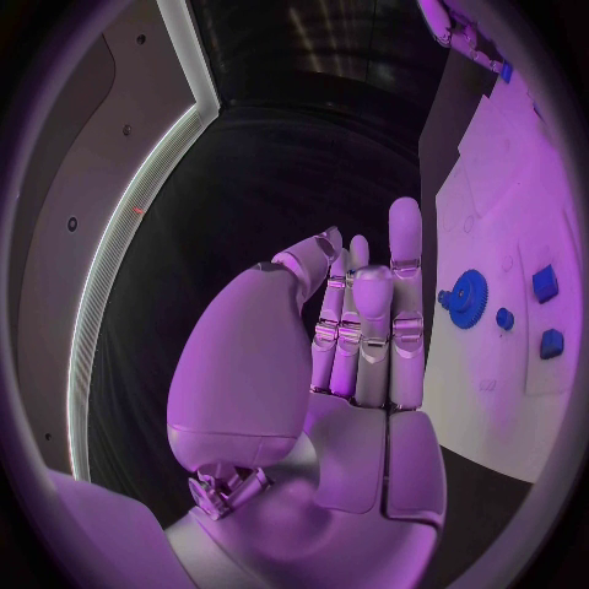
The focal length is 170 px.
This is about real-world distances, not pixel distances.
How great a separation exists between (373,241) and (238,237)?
0.555 meters

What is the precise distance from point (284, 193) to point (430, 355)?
0.723 meters

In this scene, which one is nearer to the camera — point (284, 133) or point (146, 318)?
point (146, 318)

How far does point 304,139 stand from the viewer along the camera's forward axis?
80.1 cm

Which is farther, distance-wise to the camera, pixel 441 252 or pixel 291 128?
pixel 291 128

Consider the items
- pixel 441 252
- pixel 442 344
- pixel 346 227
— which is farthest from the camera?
pixel 346 227

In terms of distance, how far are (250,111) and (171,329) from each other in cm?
137.8

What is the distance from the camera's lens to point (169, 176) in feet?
3.163

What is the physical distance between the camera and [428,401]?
171mm

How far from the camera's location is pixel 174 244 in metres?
0.751

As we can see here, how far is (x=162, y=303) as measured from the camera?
0.675m

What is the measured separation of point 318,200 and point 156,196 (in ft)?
4.002

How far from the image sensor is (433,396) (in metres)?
0.165

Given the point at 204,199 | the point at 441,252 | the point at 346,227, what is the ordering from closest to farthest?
the point at 441,252
the point at 346,227
the point at 204,199

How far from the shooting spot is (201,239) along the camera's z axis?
0.720 metres

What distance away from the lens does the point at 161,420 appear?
0.535m

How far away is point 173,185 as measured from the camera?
910 mm

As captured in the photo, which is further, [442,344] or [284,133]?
[284,133]

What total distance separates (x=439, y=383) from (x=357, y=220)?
57.4 cm

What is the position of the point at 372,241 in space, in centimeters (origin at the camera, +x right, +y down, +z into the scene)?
(29.0, -16.8, 59.5)

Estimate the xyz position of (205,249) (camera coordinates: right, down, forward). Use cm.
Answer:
(-42.4, -17.1, 70.2)

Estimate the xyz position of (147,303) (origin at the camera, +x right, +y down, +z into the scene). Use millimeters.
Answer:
(-801, 35, 692)

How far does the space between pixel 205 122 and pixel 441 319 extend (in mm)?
1863
